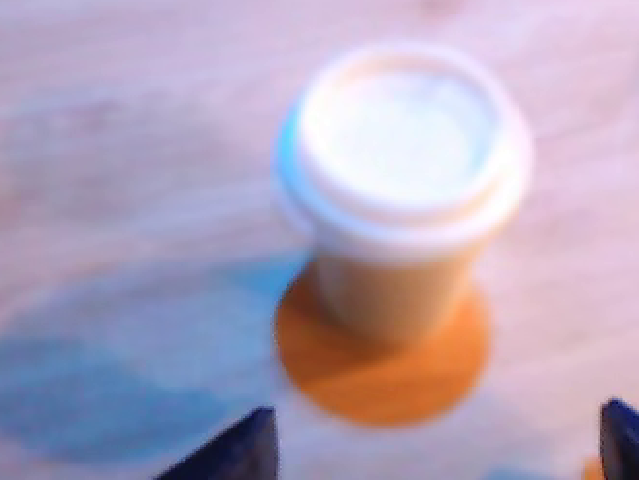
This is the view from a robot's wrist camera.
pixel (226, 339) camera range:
15.4 cm
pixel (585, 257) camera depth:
16.4 cm
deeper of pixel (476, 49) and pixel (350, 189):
Pixel (476, 49)
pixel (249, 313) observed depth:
15.7 cm
